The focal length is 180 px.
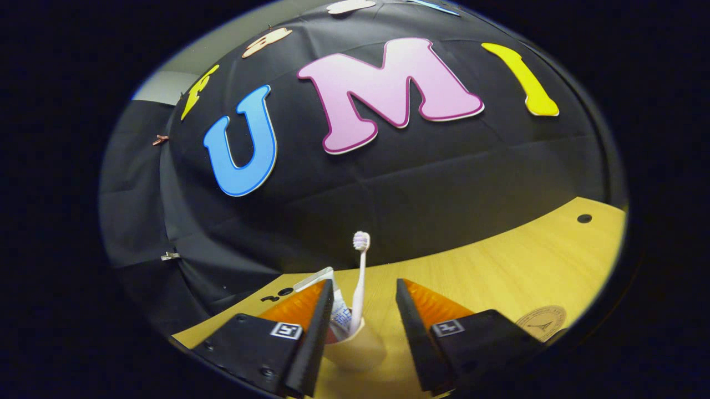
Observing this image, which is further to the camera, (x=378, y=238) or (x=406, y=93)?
(x=378, y=238)

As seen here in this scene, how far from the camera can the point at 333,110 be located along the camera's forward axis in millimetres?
328

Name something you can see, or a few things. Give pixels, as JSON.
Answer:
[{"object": "toothbrush", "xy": [359, 277]}, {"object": "coaster", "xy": [541, 321]}, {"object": "toothpaste", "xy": [335, 310]}, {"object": "cup", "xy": [355, 346]}]

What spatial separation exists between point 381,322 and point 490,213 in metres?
0.36

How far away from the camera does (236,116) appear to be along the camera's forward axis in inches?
14.75

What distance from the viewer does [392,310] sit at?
0.29 m

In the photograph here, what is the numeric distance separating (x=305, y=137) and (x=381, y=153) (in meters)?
0.17

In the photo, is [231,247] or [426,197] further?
[231,247]

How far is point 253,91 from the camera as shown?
344 mm

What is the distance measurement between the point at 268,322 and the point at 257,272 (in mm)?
579

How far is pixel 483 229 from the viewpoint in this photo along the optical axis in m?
0.35

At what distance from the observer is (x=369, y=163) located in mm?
357

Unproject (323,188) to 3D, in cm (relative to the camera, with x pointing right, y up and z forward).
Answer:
(-7.5, 4.2, 39.8)

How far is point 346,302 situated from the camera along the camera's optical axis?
35.5 centimetres

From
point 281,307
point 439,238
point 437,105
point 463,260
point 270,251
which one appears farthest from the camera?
point 270,251

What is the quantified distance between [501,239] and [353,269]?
42.4 cm

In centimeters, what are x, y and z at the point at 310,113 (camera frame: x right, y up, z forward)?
(-10.1, 22.9, 34.0)

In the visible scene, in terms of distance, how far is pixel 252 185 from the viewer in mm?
424
